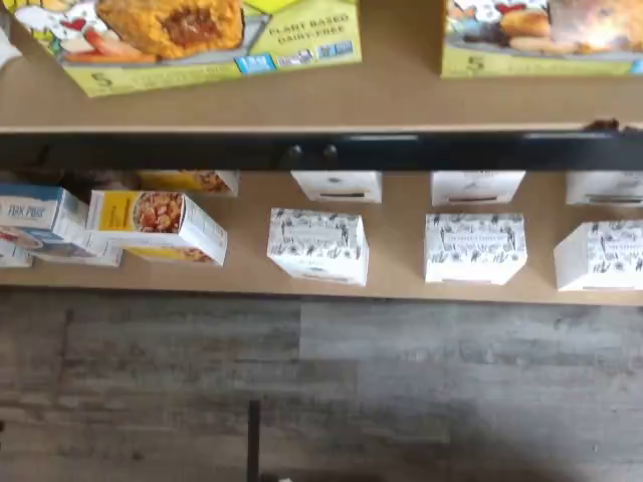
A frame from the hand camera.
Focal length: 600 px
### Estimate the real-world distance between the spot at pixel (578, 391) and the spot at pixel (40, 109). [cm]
86.2 centimetres

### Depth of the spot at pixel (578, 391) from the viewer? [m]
0.942 metres

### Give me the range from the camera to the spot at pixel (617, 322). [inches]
37.6 inches

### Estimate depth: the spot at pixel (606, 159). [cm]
34.4 centimetres

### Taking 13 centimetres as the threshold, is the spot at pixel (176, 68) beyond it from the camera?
yes

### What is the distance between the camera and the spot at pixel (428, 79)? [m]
0.317 metres

